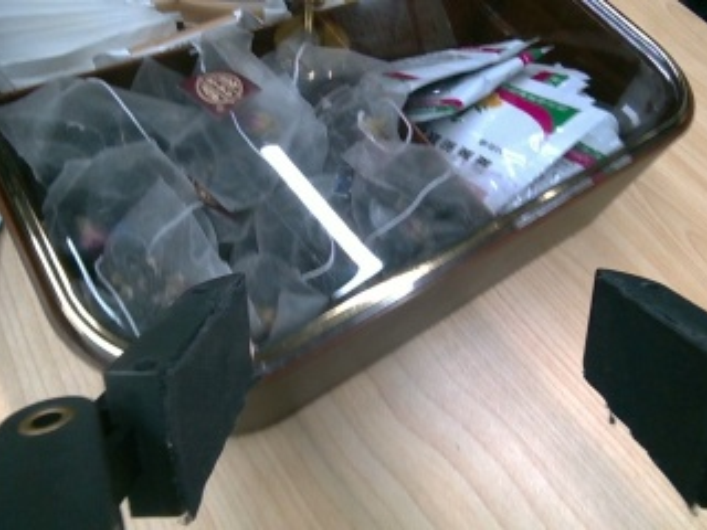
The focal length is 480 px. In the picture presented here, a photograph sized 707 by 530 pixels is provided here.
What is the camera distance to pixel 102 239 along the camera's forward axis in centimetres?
13.8

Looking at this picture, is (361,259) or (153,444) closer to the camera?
(153,444)

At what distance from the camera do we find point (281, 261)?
0.14 m

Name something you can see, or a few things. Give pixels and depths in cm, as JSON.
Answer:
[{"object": "tray", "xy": [487, 266], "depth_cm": 16.6}]

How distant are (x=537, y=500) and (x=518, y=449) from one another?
18 mm

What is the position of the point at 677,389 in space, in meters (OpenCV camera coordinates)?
(0.049, 0.019, 0.069)

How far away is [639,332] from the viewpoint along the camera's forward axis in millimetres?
77

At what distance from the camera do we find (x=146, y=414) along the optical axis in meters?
0.06

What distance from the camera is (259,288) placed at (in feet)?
0.46

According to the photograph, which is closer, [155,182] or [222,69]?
[155,182]

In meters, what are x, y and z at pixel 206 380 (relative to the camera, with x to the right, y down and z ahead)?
(-0.022, 0.018, 0.075)

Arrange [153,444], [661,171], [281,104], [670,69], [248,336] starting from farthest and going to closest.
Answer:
1. [661,171]
2. [670,69]
3. [281,104]
4. [248,336]
5. [153,444]

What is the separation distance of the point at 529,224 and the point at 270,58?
113mm

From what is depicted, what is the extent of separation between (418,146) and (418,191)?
0.02 meters

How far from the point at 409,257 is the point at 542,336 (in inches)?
3.54

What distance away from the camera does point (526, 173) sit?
180mm

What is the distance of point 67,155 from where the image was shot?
149 millimetres

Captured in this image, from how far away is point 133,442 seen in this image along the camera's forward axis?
0.210 feet
